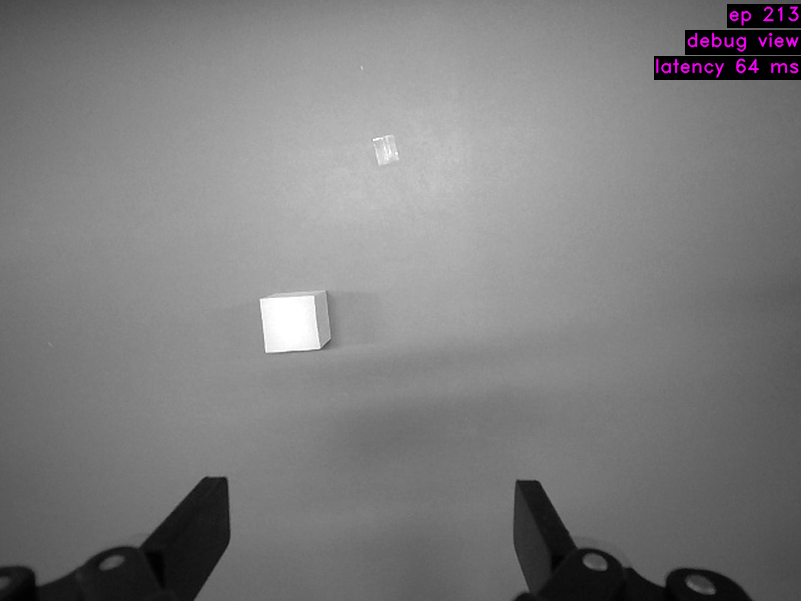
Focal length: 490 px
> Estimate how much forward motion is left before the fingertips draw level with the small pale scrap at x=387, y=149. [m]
0.400 m
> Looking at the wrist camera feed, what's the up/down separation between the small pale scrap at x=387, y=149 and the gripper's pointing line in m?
Up 0.204 m
